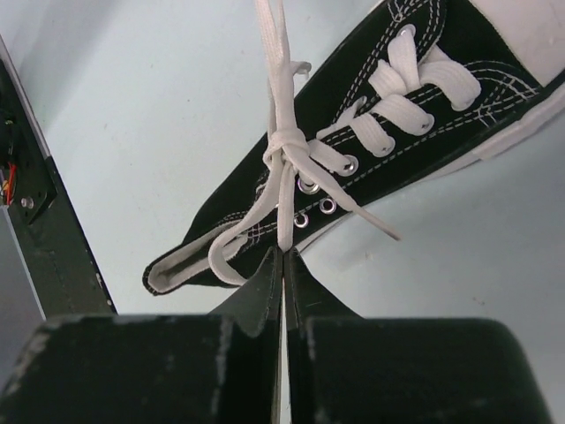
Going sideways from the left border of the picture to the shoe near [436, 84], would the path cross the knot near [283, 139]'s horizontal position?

Yes

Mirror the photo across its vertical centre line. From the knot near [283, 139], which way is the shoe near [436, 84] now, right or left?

Left

